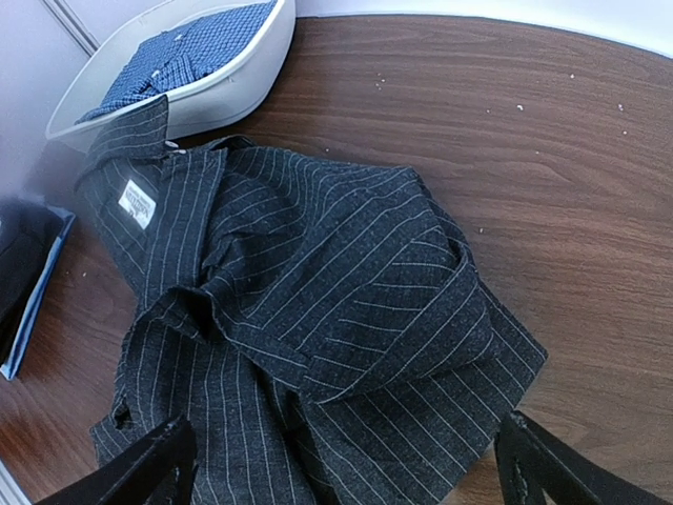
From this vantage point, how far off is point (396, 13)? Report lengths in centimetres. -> Looks like 38.2 cm.
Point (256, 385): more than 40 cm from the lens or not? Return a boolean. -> false
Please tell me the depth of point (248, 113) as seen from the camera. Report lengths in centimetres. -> I'd say 34.2 cm.
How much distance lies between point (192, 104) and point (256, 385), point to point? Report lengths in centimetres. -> 25.6 cm or so.
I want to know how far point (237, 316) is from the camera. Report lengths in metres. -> It's 0.195 m away.
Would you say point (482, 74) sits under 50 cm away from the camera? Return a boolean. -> true
